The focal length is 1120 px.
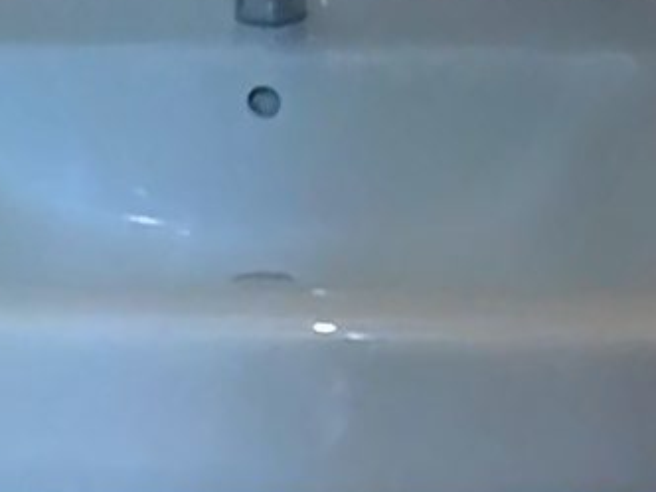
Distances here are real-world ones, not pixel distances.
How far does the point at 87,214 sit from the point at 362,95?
0.607 ft

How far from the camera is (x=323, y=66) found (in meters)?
0.67

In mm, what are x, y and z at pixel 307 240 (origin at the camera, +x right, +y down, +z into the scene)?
(-13, -3, 695)

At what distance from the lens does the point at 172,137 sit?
2.319ft

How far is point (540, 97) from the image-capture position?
2.064 ft

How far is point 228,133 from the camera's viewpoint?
0.71 meters

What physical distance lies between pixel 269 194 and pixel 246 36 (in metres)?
0.10

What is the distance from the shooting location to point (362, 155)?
0.68 m

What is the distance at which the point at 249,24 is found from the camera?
0.71 metres

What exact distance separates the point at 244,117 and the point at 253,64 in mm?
33

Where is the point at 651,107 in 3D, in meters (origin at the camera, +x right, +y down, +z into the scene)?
(0.181, -0.077, 0.629)

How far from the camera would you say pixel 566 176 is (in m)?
0.60

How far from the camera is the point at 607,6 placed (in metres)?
0.77

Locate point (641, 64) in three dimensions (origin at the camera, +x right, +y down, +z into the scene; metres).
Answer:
(0.189, -0.109, 0.682)

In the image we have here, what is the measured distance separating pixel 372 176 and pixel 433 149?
1.86 inches

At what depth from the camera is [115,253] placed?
27.56 inches
